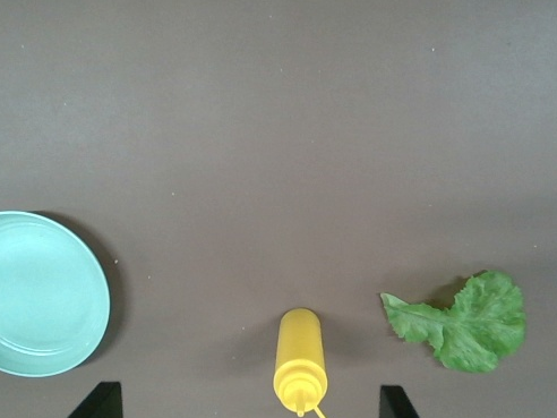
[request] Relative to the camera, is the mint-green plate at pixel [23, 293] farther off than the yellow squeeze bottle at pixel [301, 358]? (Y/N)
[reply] Y
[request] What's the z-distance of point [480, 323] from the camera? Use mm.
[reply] about 488mm
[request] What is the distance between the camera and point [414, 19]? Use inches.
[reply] about 18.0in
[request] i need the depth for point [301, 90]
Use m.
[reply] about 0.472m
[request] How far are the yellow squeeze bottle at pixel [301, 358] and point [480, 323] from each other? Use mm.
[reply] about 237mm
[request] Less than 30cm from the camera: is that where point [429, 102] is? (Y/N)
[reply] N
